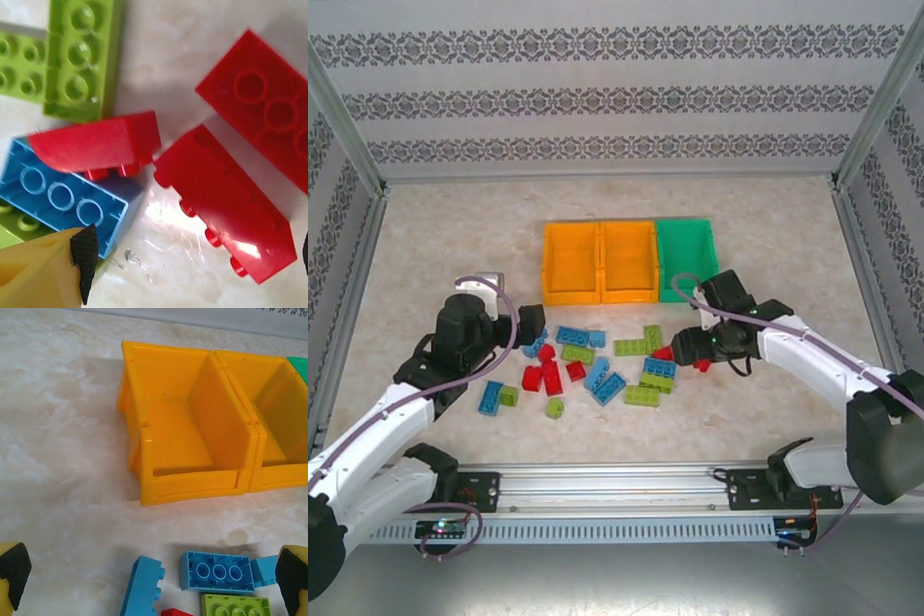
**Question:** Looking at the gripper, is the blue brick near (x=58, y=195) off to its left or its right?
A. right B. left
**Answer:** B.

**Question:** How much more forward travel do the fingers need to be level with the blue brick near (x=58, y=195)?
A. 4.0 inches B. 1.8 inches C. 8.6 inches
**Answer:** B.

